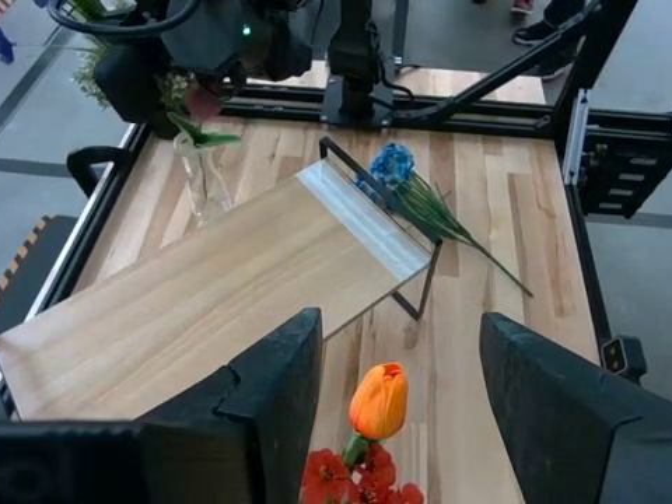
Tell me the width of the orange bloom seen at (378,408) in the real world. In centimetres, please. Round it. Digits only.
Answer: 3
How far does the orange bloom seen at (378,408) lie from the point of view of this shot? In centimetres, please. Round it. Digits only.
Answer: 26
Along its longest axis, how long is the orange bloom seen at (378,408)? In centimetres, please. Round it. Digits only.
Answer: 4
